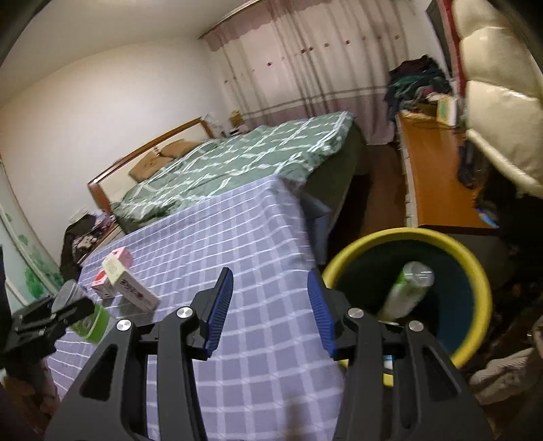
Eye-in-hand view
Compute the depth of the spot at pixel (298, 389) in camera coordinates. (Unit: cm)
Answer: It's about 12.5 cm away.
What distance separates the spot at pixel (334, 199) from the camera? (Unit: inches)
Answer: It's roughly 45.9 in from the lens.
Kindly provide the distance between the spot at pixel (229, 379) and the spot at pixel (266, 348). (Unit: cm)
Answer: The distance is about 4.7 cm.
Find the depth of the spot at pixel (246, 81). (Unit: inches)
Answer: Around 107.3 in.
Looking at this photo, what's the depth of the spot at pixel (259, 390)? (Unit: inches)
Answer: About 5.2 in.
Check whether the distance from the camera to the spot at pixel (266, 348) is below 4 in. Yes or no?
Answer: no
